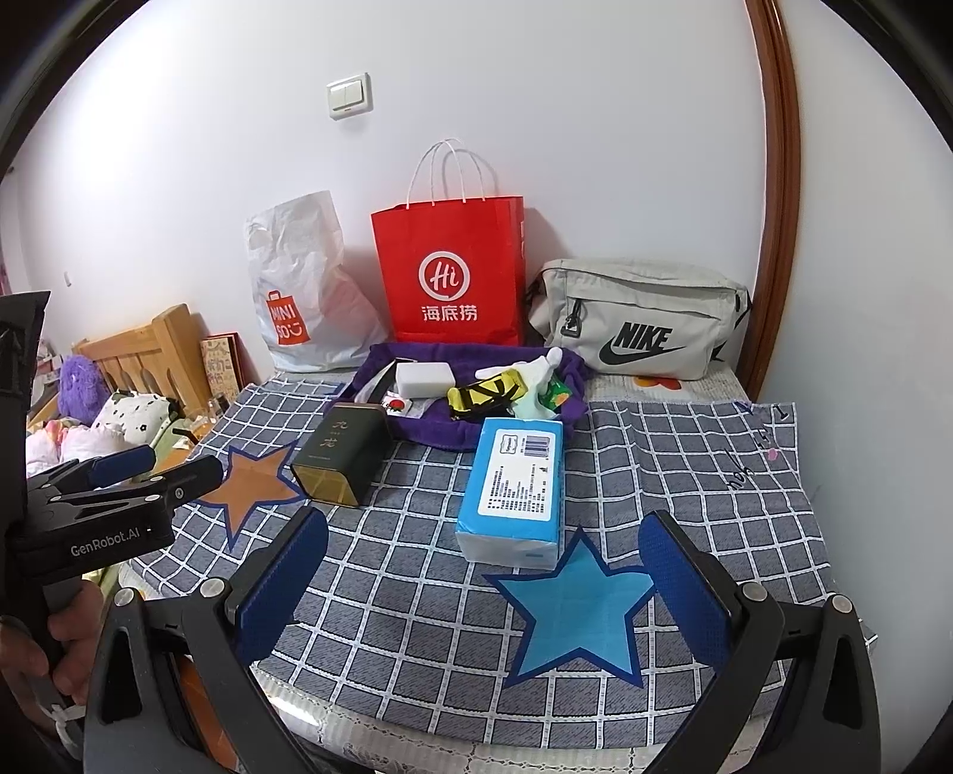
**Towing the blue star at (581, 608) and the pale sponge block at (418, 380) away from the lens together, is the pale sponge block at (418, 380) the trailing one?**
No

**If a vertical crop line were drawn between the blue star and the pale sponge block at (418, 380), which side, left or right, should you keep to retain the pale sponge block at (418, 380)?**
Left

**Compared with the blue tissue pack, is the grey fabric waist bag at (643, 318) the object that calls for a narrower grip from the robot hand?**
No

**If someone looks at a mirrored copy of this photo, which side, left or right, should they search for the grey fabric waist bag at (643, 318)?**
Left

**To push the pale sponge block at (418, 380) toward the blue star, should I put my hand on the left or right side of the pale sponge block at (418, 380), as seen from the camera?**
Left

